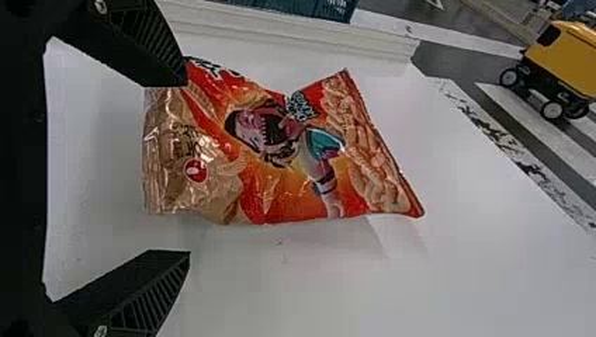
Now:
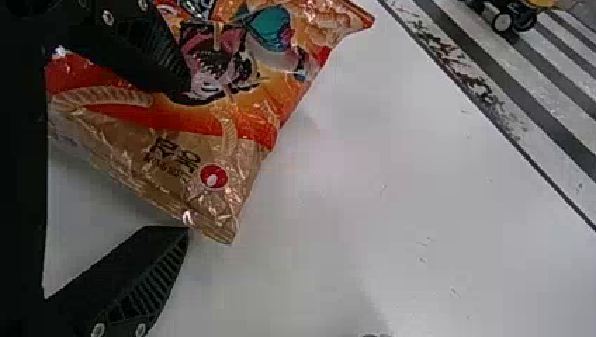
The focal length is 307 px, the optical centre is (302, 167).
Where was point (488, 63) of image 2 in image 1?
[541, 150]
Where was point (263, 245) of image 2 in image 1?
out of view
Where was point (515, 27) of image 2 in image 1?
[566, 115]
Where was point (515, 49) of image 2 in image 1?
[567, 136]
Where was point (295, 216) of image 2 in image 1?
out of view
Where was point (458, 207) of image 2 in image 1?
out of view
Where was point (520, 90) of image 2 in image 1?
[581, 181]
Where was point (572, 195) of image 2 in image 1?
out of view
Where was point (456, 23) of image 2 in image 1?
[503, 108]
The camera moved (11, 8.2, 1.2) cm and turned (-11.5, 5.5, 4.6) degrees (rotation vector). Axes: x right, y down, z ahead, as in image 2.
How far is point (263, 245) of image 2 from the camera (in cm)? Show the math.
In image 1: out of view, so can't triangulate
Depth ≈ 18.8 cm
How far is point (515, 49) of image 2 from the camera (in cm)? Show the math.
In image 1: (567, 136)
Lens distortion: small
Corrected for the turn = (567, 136) rotated by (11.5, -5.5, -4.6) degrees = (524, 57)
Parallax in x = 524 - 515 = 9 px, too small to triangulate
Depth ≈ 284.4 cm
